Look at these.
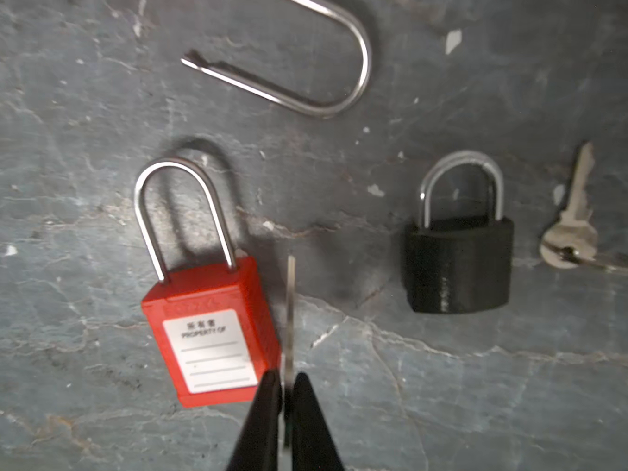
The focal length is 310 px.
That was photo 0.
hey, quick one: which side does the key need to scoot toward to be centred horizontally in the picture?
Left
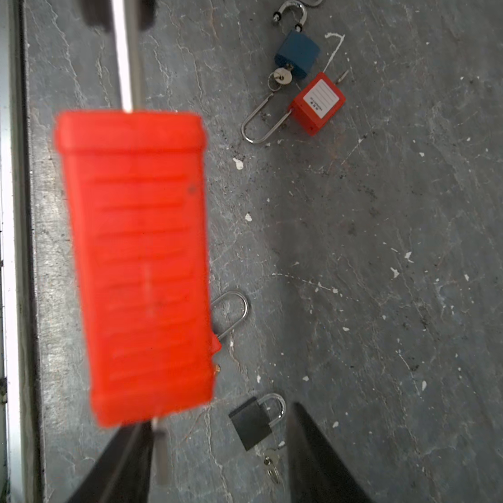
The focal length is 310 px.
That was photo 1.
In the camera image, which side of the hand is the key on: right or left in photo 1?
Left
